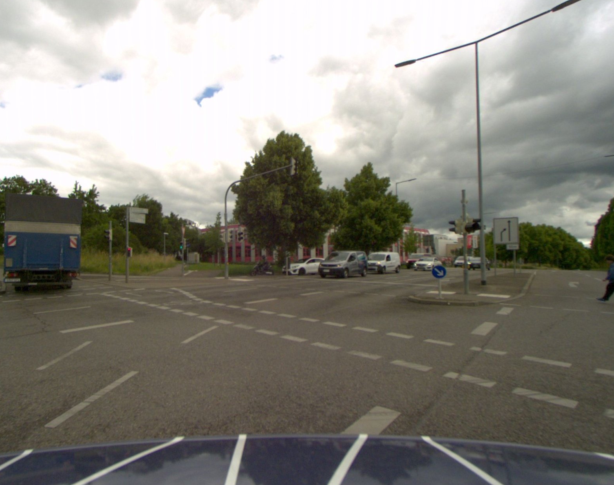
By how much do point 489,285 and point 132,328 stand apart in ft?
55.1

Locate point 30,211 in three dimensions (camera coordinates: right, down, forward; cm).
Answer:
(-1008, -118, 1151)

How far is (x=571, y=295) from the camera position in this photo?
53.8 feet

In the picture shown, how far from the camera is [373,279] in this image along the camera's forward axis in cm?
2399

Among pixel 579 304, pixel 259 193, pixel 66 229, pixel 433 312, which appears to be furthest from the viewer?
pixel 259 193

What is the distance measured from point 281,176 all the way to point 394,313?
71.1 feet

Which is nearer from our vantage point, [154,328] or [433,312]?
[154,328]

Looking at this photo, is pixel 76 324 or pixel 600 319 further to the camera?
pixel 600 319

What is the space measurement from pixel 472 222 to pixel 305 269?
15321mm

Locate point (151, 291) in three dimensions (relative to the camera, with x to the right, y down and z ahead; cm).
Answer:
(-670, 211, 1429)

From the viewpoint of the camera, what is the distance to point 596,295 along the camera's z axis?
54.2ft

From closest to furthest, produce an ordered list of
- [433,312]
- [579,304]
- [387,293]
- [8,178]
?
[433,312]
[579,304]
[387,293]
[8,178]

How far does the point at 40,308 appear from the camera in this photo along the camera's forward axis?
31.4ft

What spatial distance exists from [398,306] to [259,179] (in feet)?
67.3

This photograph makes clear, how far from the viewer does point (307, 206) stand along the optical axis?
103ft

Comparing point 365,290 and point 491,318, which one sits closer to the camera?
point 491,318

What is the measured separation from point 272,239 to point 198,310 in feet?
75.7

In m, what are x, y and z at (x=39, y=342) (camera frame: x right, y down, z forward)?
(-5.09, 1.89, 5.95)

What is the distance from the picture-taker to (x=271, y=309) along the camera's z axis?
34.8 feet

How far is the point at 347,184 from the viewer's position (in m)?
44.5

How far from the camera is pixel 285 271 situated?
1108 inches

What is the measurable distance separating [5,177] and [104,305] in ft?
145

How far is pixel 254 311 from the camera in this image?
10203 millimetres
